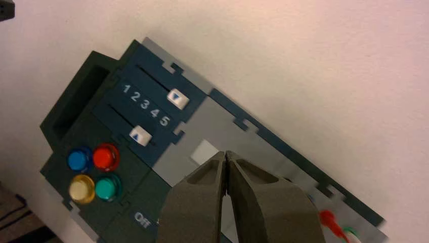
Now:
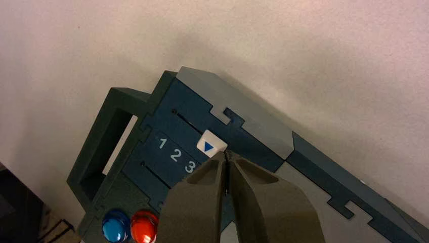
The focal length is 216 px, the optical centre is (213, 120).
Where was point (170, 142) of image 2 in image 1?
[132, 87]
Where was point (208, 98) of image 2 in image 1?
[161, 57]
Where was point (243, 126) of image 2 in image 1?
[182, 74]
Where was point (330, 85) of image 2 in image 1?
[250, 69]
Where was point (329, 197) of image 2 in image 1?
[234, 118]
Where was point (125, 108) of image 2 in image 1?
[100, 64]
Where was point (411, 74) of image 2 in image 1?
[297, 63]
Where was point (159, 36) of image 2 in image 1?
[132, 32]
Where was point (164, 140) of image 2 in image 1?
[128, 86]
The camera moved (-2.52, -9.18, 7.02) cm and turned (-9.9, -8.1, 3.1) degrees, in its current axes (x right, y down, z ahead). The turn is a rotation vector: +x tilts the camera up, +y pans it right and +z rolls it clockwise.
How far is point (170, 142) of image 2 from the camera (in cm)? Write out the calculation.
In image 1: (132, 87)
Lens distortion: small
Without the rotation = (132, 87) rotated by (9.9, 8.1, -3.1) degrees = (160, 53)
Parallax in y = 53 - 142 = -89 px
Pixels from centre = 53 - 120 = -67 px
Depth = (focal length * move down - pixels from centre * move ahead) / parallax = (216 * (-9.18) - (-67) * 7.02) / (-89) = (-1982.88 - (-470.34)) / (-89) = -1512.54 / (-89) = 17.0 cm
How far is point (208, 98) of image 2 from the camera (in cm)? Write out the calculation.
In image 1: (161, 57)
Lens distortion: small
Without the rotation = (161, 57) rotated by (9.9, 8.1, -3.1) degrees = (186, 18)
Parallax in y = 18 - 98 = -80 px
Pixels from centre = 18 - 120 = -102 px
Depth = (focal length * move down - pixels from centre * move ahead) / parallax = (216 * (-9.18) - (-102) * 7.02) / (-80) = (-1982.88 - (-716.04)) / (-80) = -1266.84 / (-80) = 15.8 cm
